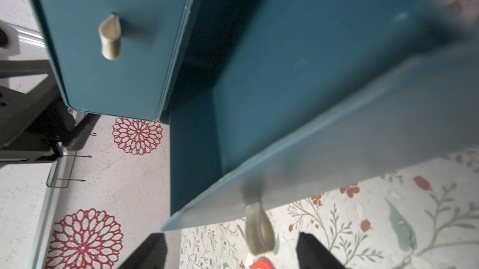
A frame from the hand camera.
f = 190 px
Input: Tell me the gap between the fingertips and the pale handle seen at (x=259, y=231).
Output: About 1.6 centimeters.
